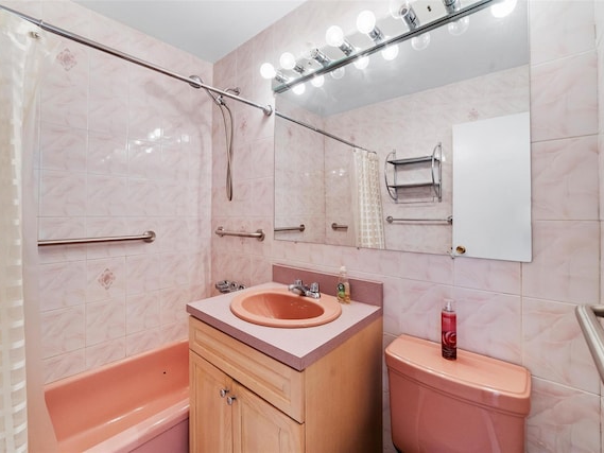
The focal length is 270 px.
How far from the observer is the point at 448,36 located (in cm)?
96

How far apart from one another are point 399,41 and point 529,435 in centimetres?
140

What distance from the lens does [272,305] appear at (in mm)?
1245

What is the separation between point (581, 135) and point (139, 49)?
205 cm

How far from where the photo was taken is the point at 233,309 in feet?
3.31

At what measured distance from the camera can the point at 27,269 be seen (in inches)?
38.3

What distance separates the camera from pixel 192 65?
1.82 meters

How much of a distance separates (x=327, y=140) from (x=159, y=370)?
1.66 metres

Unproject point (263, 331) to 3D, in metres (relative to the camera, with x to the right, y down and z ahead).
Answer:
(-0.12, 0.33, 0.85)

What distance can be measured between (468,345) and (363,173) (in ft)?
2.42

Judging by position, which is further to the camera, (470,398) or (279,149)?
(279,149)

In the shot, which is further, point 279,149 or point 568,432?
point 279,149

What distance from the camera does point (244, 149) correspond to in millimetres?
1660

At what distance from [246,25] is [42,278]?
5.48 feet

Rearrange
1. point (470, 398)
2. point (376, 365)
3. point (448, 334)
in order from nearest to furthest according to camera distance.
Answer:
point (470, 398)
point (448, 334)
point (376, 365)

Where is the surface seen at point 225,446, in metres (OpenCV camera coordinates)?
(-0.27, 0.77, 0.96)

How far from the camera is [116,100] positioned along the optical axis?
4.94 ft

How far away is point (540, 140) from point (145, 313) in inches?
78.3

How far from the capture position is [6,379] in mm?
849

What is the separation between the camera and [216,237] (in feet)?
6.21

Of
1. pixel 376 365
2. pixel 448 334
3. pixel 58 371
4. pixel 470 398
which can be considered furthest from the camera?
pixel 58 371

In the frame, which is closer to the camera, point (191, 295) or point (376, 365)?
point (376, 365)

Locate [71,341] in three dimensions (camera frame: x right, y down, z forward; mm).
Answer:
(-1159, 577, 1393)
